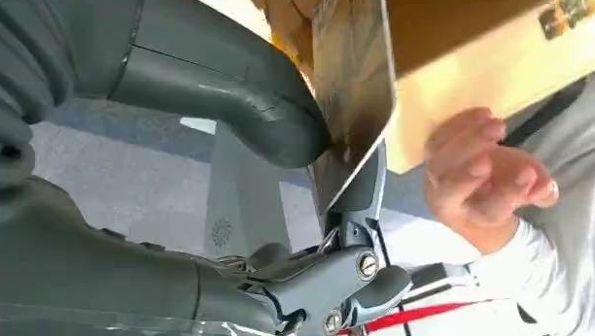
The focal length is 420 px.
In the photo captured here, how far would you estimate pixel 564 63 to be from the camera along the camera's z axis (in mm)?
497

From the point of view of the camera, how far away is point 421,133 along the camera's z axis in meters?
0.56

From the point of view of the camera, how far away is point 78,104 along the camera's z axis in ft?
4.75

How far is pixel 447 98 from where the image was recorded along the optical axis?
1.672 ft

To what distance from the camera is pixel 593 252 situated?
2.160 feet

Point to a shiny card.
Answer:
[357,77]

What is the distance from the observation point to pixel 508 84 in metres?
0.51
